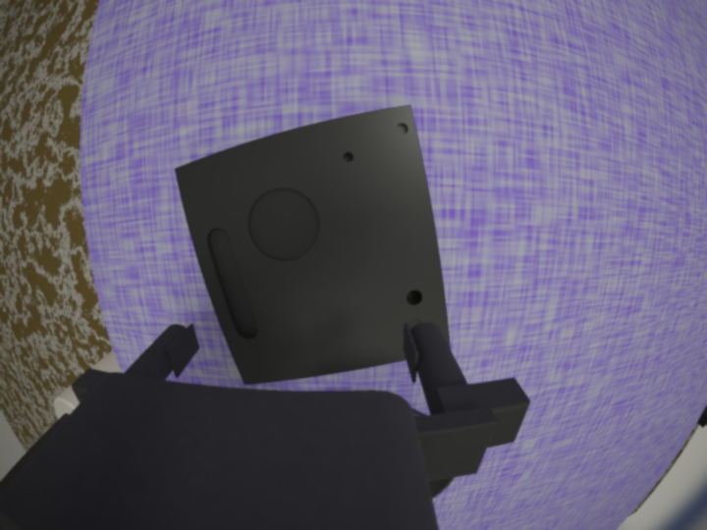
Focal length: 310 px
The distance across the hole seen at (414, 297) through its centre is 11 mm.
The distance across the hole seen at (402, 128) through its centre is 7 mm.
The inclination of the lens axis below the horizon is 75 degrees.
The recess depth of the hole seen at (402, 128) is 3 mm.
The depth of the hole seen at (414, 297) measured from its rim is 13 mm.
